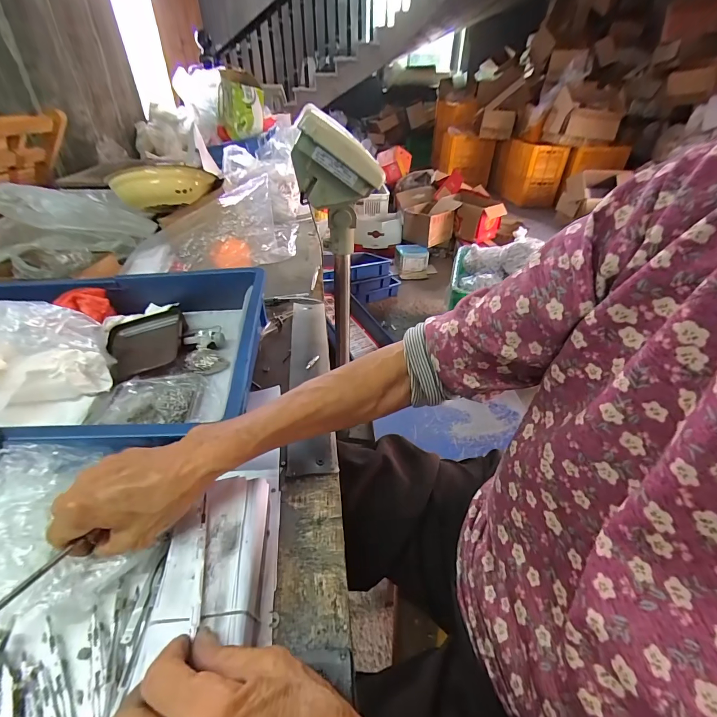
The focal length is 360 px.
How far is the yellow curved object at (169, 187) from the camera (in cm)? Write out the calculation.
Edge pixels: (111, 190), (218, 177)
Physical size ≈ 21.6 cm
Apparent size = √((218 − 111)² + (190 − 177)²) = 108 px
Depth = focal length × physical size / apparent size = 360 × 21.6 / 108 = 72.0 cm
